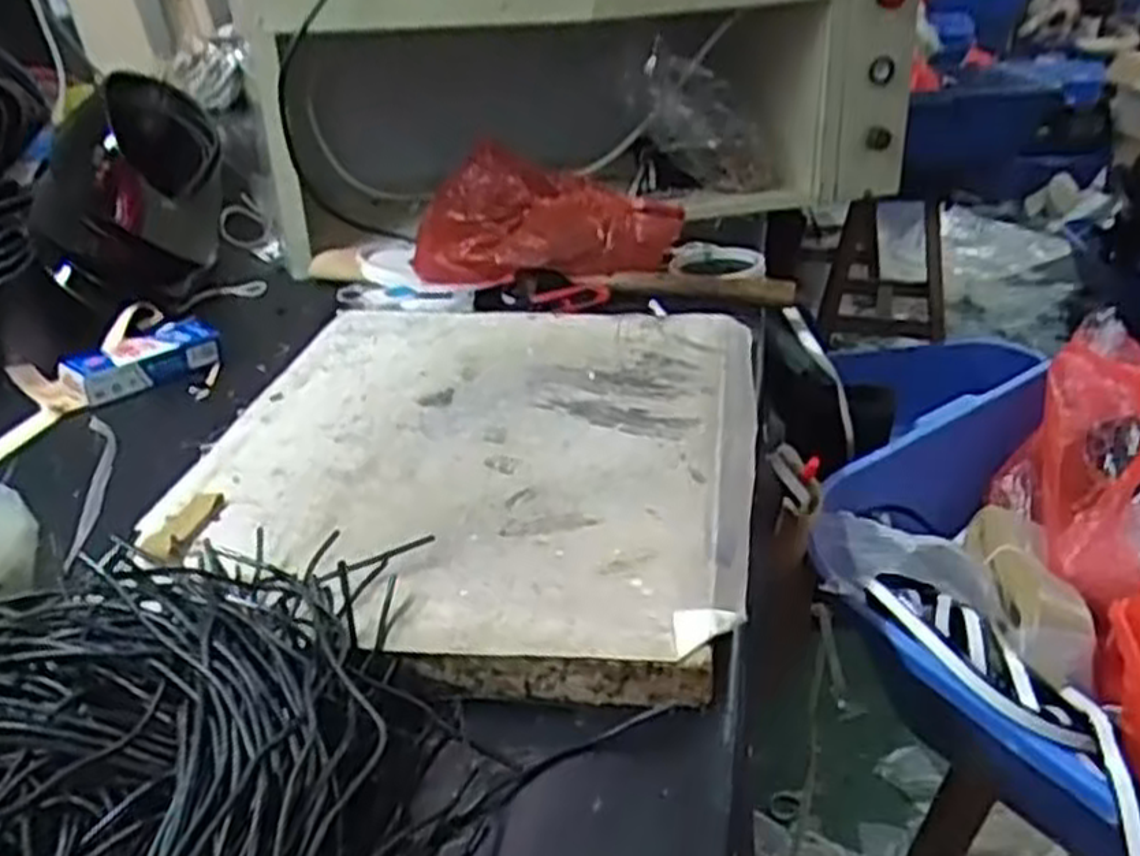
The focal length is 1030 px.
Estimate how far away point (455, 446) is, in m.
0.60
